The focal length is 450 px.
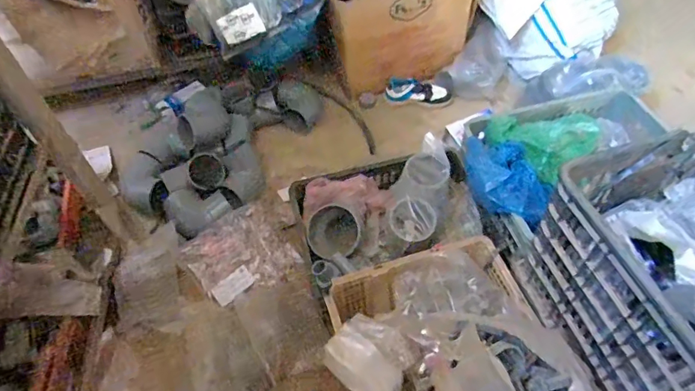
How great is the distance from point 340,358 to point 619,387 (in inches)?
15.76

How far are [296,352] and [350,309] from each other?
20.4 cm

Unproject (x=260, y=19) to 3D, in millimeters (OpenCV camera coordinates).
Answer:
(-233, -472, 1203)

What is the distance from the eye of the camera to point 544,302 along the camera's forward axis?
0.767 meters

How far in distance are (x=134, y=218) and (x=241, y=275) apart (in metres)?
0.340

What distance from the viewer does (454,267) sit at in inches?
34.20

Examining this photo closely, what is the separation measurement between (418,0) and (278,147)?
60.9 centimetres

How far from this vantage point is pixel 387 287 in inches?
36.59

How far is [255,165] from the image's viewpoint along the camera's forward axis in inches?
54.11

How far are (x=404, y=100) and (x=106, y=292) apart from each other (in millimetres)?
1012

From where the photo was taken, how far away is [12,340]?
0.858 meters

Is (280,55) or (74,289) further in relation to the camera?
(280,55)

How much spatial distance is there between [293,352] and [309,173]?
0.609 metres

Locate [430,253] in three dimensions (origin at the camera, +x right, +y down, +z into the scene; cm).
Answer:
(16.5, 11.6, 89.6)

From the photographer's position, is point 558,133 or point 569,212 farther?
point 558,133

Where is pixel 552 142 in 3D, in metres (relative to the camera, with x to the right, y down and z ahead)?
(0.496, -0.129, 1.085)

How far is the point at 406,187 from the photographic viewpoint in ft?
3.203

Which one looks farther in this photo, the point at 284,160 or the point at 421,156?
the point at 284,160

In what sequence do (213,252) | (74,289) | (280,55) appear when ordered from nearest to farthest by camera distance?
(74,289)
(213,252)
(280,55)

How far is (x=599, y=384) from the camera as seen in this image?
2.140ft

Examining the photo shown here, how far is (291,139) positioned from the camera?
56.00 inches

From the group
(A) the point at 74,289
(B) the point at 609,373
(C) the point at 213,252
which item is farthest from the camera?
(C) the point at 213,252

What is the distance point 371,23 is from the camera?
135.5 centimetres
